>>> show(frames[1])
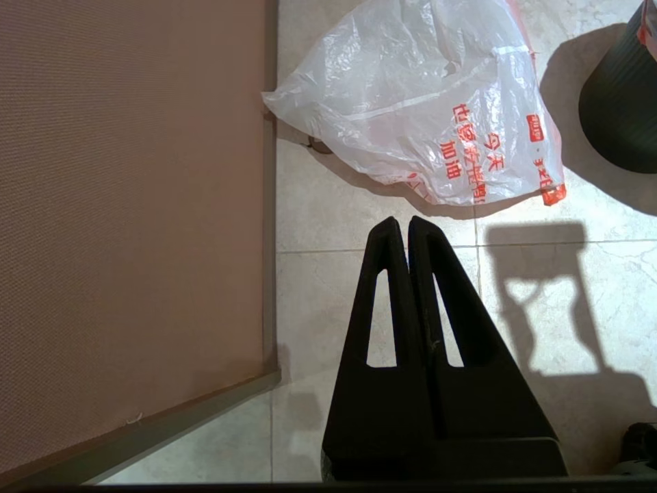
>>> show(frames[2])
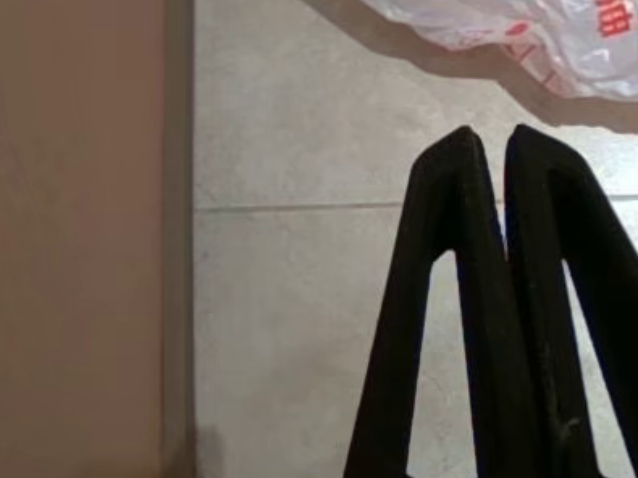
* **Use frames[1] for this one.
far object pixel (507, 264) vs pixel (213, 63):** pixel (507, 264)
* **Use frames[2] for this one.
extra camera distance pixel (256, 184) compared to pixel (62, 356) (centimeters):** 19.3
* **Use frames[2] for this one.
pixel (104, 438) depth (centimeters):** 53.1
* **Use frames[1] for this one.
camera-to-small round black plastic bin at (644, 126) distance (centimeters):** 54.9
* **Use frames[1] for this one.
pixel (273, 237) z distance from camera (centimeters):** 67.8
